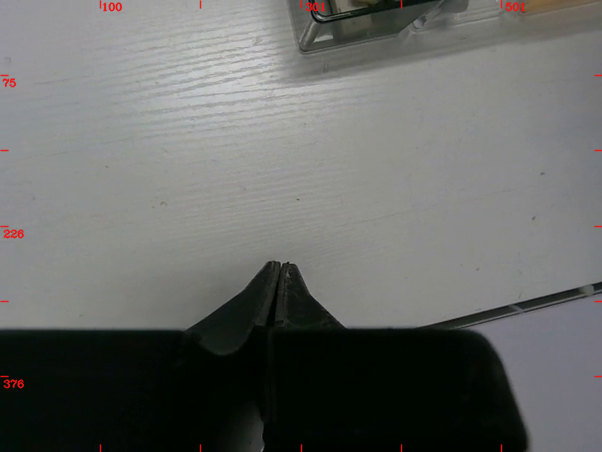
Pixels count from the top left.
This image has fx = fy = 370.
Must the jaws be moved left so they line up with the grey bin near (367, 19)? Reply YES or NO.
NO
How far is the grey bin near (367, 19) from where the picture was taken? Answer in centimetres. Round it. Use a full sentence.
The distance from the camera to the grey bin near (367, 19) is 20 cm.
